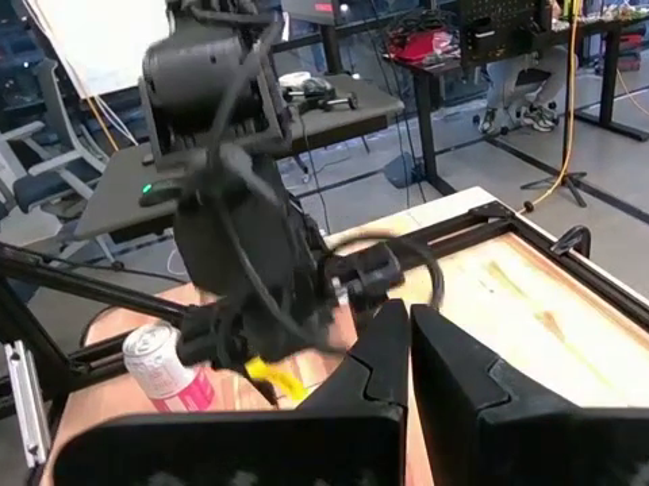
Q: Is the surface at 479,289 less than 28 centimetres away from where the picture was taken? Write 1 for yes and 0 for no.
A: 0
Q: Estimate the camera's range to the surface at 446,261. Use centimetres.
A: Somewhere near 70.9 centimetres.
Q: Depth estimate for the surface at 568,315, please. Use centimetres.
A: The surface at 568,315 sits about 54.3 centimetres away.
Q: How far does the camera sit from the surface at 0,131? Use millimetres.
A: Its depth is about 3224 millimetres.
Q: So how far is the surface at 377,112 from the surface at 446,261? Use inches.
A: It's about 19.7 inches.
